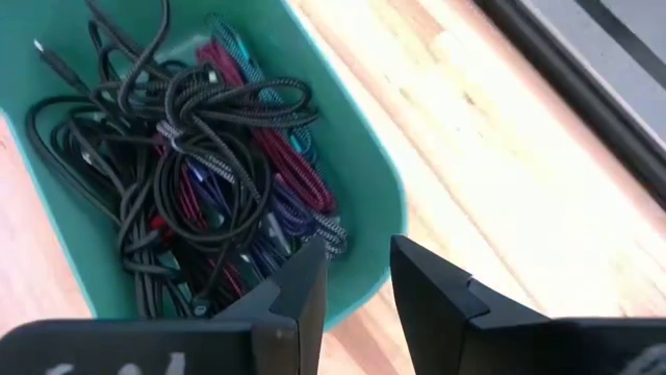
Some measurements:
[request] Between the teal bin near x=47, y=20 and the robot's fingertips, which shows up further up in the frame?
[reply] the teal bin near x=47, y=20
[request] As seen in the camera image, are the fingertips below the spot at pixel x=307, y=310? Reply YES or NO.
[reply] NO
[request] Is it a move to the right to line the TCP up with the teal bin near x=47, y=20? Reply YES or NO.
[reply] NO
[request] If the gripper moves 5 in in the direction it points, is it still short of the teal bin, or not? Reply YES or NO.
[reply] YES
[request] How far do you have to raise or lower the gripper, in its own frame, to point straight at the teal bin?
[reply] 3.3 in up
